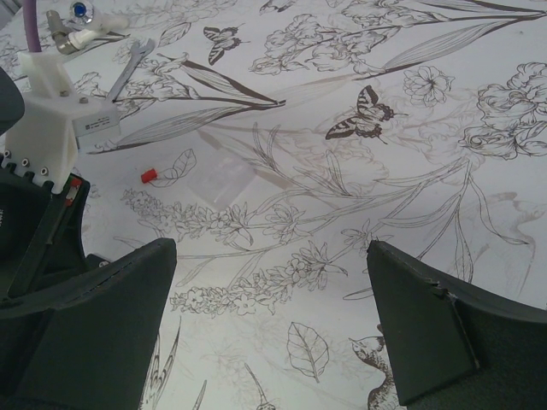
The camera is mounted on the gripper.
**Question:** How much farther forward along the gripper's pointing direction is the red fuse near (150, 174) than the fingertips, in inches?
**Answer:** Approximately 8.2 inches

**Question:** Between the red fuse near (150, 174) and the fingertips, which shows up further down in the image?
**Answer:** The fingertips

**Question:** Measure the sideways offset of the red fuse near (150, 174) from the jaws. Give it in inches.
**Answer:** 5.8 inches left

